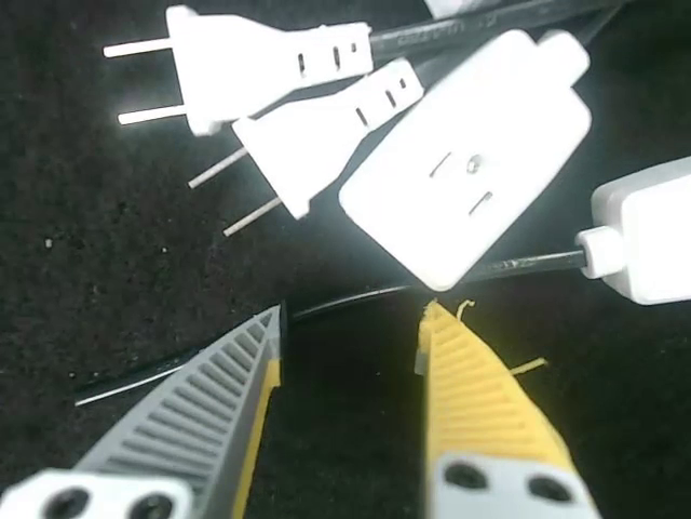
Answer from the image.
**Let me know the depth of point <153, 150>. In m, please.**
0.113 m

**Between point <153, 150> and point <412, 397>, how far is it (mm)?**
92 mm

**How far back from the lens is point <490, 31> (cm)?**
10.4 cm

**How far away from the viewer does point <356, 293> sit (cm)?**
12.4 cm

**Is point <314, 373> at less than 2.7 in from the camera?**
no

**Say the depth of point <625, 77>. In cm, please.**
11.8 cm

